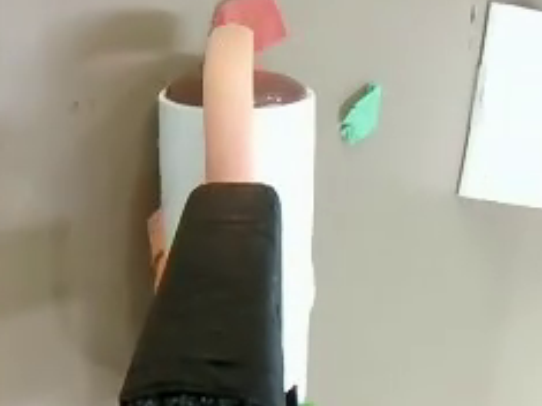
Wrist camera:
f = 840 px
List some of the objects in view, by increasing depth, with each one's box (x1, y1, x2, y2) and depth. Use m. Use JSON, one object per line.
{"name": "white cup", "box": [157, 88, 316, 401], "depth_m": 0.213}
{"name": "green paper scrap", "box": [339, 83, 383, 145], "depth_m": 0.332}

